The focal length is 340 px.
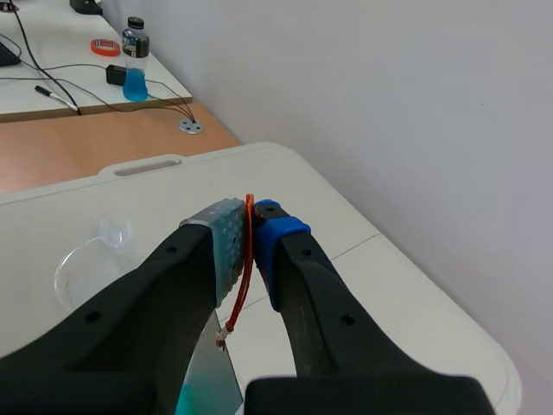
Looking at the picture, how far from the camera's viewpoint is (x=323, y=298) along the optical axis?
0.235 ft

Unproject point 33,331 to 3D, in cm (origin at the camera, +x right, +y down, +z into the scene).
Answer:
(-23.7, 12.0, 31.8)

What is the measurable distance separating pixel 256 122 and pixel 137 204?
20.70 inches

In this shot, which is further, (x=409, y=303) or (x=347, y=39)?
(x=347, y=39)

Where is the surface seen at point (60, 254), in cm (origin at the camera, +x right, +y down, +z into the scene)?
(-25.0, 5.6, 37.9)

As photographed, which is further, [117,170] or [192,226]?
[117,170]

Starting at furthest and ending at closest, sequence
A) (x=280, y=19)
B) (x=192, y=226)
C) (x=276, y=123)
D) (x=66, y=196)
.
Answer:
(x=276, y=123)
(x=280, y=19)
(x=66, y=196)
(x=192, y=226)

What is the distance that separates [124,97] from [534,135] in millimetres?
984

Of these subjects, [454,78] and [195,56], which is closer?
[454,78]

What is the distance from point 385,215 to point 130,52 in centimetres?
78.0

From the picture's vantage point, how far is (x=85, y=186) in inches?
17.82

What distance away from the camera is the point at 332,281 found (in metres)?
0.078

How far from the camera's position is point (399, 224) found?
68.2 cm

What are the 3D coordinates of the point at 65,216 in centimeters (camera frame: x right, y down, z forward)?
(-26.7, 1.4, 41.3)

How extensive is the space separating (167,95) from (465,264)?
0.934m

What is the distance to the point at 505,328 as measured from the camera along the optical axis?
1.897 ft

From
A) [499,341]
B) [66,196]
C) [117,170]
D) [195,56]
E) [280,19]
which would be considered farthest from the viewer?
[195,56]

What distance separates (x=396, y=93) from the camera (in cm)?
60.5

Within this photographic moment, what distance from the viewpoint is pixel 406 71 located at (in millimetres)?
578

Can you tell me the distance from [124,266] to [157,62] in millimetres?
1013

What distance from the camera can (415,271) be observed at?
1.703ft

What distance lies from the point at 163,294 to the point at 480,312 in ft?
2.239

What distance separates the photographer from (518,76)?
0.465 metres
